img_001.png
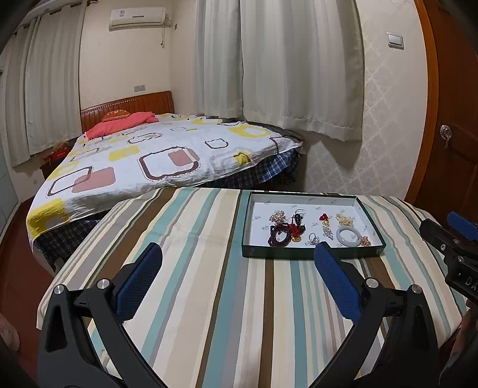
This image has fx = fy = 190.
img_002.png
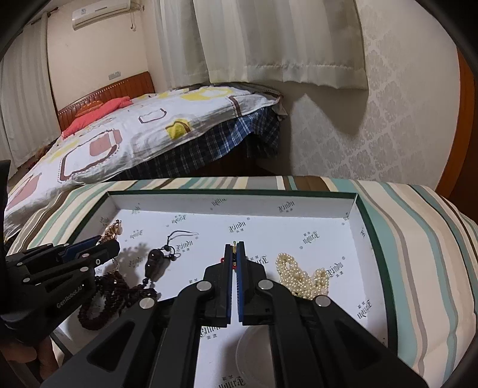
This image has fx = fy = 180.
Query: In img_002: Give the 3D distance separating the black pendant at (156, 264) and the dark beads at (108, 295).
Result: 6.2 cm.
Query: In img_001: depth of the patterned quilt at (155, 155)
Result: 76.6 cm.
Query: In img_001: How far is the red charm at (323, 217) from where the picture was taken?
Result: 44.2 cm.
